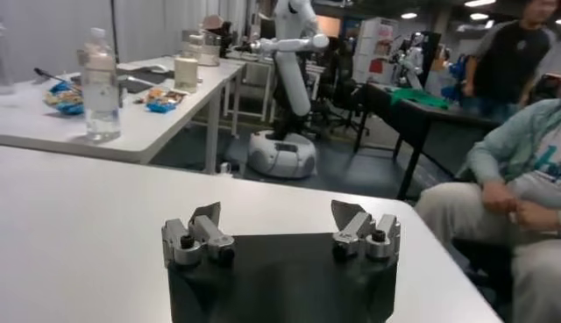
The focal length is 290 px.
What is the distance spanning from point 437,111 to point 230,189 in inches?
76.21

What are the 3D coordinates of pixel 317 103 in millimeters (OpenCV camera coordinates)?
(439, -790, 3741)

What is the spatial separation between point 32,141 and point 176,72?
694 millimetres

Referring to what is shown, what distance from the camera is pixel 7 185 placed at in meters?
0.463

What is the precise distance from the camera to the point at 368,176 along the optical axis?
276.3 cm

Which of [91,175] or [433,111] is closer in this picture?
[91,175]

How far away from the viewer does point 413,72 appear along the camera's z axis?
5344mm

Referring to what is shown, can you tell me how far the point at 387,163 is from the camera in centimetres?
312.1

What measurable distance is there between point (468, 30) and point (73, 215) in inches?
341.60

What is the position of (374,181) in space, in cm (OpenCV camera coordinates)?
(84.0, 15.3, 267.9)

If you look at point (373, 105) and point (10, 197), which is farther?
point (373, 105)

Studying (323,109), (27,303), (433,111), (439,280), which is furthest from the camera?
(323,109)

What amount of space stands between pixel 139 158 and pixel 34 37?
1955 mm

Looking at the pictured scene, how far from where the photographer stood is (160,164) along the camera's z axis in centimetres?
236.1

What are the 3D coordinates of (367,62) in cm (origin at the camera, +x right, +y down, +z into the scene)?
(143.7, -173.9, 495.0)

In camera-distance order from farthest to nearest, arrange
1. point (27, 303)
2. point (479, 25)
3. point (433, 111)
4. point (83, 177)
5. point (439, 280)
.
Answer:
point (479, 25) → point (433, 111) → point (83, 177) → point (439, 280) → point (27, 303)

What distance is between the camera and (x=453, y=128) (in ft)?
7.023

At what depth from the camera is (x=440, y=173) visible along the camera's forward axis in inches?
121.56

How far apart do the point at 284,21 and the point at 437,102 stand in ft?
4.576

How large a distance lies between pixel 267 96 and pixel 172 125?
3.348m

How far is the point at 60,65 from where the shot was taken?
6.939ft

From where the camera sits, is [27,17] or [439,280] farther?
[27,17]

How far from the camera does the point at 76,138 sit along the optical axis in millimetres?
659
